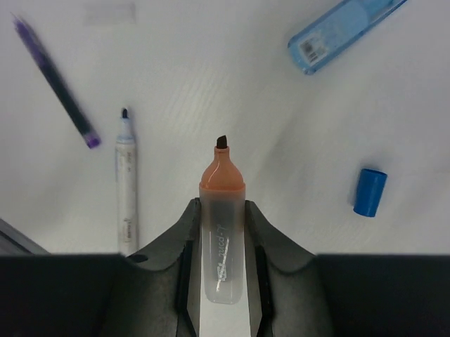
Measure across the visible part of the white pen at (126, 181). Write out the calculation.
Real span ≈ 1.5 cm
Endpoints: (117, 181), (136, 181)
Span in the image = 136 - 117 = 19 px
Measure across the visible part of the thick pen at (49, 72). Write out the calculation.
Real span ≈ 11.8 cm
Endpoints: (16, 18), (95, 146)
Span in the image = sqrt((95 - 16)^2 + (146 - 18)^2) = 150 px
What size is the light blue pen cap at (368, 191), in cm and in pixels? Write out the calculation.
Real span ≈ 3.3 cm
Endpoints: (361, 215), (375, 170)
Span in the image = sqrt((375 - 361)^2 + (215 - 170)^2) = 47 px
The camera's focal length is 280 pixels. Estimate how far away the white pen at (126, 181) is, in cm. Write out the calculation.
Distance from the camera = focal length * real span / span in the image = 280 * 1.5 / 19 = 22.1 cm
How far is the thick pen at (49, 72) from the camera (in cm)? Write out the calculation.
Distance from the camera = focal length * real span / span in the image = 280 * 11.8 / 150 = 22.0 cm
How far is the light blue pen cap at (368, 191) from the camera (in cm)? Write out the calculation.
Distance from the camera = focal length * real span / span in the image = 280 * 3.3 / 47 = 19.7 cm
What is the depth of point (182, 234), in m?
0.096
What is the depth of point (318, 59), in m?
0.173
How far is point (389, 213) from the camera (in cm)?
19.7
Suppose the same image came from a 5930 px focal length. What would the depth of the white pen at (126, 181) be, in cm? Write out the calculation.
Distance from the camera = focal length * real span / span in the image = 5930 * 1.5 / 19 = 468.2 cm
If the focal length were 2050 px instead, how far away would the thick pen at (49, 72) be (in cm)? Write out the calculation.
Distance from the camera = focal length * real span / span in the image = 2050 * 11.8 / 150 = 161.3 cm
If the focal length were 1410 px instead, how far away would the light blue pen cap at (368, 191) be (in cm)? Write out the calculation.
Distance from the camera = focal length * real span / span in the image = 1410 * 3.3 / 47 = 99.0 cm
